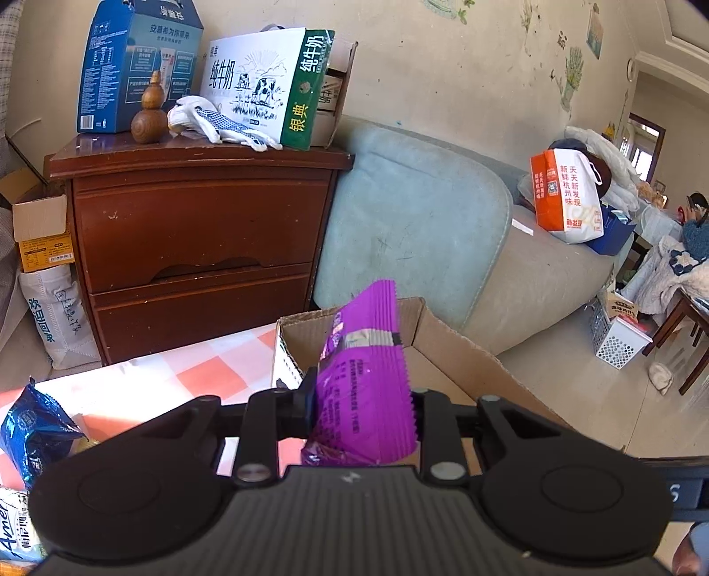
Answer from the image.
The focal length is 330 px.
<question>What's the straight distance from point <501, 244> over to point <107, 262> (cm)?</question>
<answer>The distance is about 55.8 centimetres.</answer>
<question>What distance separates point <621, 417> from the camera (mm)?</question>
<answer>The depth is 835 millimetres.</answer>
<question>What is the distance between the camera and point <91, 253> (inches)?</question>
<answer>The camera is 14.7 inches from point <91, 253>.</answer>
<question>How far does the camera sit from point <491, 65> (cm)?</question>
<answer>Estimated at 101.9 centimetres.</answer>
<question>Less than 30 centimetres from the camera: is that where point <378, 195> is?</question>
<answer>no</answer>
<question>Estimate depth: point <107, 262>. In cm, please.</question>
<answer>Depth: 39.6 centimetres.</answer>
